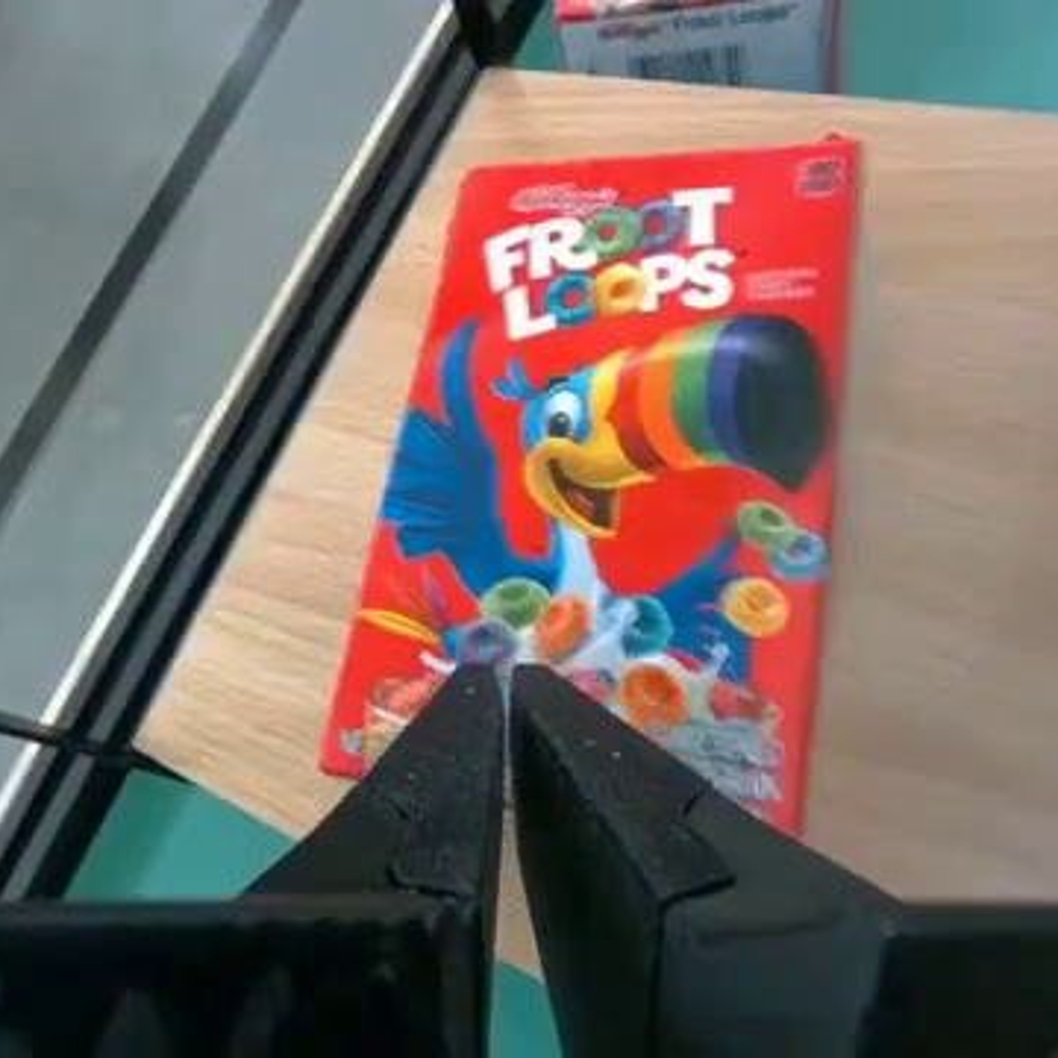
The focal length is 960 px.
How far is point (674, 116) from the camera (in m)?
0.23
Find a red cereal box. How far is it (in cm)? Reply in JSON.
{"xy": [601, 542], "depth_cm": 14.8}
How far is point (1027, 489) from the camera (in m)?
0.17
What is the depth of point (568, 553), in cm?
14.9
